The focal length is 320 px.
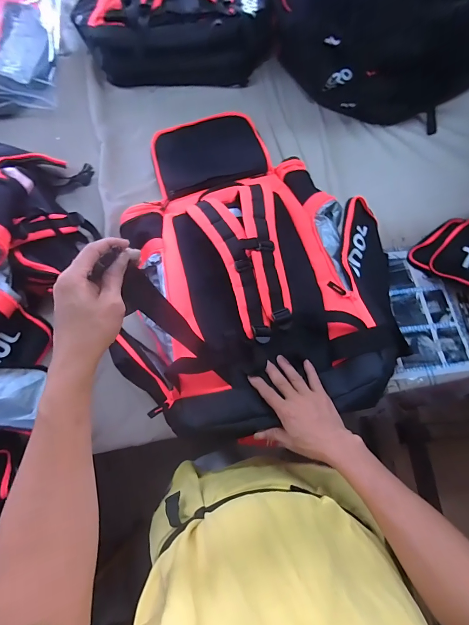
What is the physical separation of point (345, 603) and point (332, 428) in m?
0.223

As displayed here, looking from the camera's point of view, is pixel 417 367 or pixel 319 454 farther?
pixel 417 367

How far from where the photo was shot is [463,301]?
2.313 feet

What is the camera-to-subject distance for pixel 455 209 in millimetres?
759

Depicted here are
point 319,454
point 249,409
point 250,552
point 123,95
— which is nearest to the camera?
point 250,552

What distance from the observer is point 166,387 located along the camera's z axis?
517 millimetres

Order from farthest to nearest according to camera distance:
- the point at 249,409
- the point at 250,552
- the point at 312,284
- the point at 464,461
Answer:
the point at 464,461
the point at 312,284
the point at 249,409
the point at 250,552

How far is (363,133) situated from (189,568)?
1013mm

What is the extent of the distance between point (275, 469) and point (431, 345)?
0.416 m

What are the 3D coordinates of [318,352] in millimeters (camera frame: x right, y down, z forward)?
(149, 71, 576)

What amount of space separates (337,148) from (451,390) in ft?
3.141

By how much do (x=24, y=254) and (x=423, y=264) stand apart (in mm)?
846

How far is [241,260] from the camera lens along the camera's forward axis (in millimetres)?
573

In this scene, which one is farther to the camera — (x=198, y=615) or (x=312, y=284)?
(x=312, y=284)

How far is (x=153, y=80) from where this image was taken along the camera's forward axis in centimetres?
87.4

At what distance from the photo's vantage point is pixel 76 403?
12.77 inches

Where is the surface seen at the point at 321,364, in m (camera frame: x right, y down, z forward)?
(0.152, 0.090, 0.567)

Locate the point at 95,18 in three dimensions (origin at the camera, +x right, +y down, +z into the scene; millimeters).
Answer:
(-359, -763, 840)

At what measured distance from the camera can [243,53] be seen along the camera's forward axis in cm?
86.3

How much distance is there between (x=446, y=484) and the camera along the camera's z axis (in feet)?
3.651

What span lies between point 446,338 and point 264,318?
1.377 feet

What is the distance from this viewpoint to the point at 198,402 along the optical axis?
50.2cm

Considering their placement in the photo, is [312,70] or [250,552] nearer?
[250,552]
